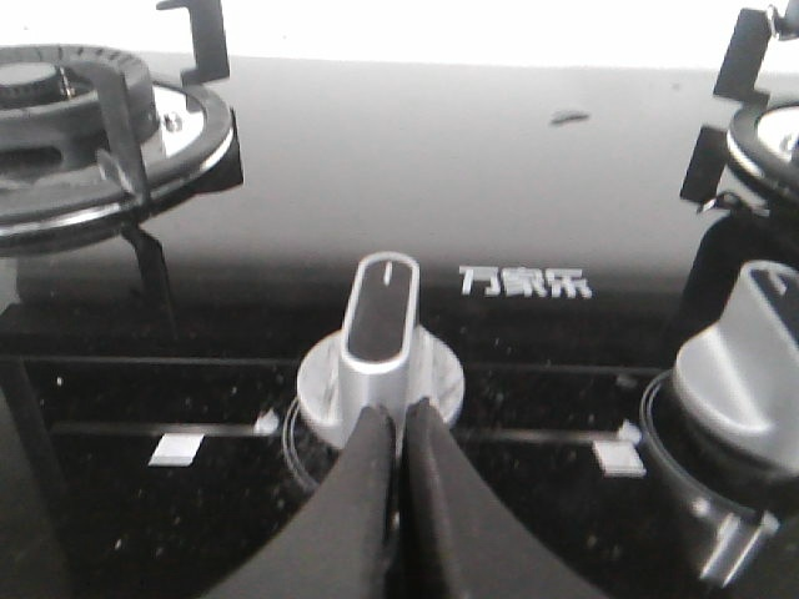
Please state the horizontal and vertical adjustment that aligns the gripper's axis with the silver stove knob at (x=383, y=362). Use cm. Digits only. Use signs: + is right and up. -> 0, 1
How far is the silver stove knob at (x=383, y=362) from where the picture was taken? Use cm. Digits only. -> 13
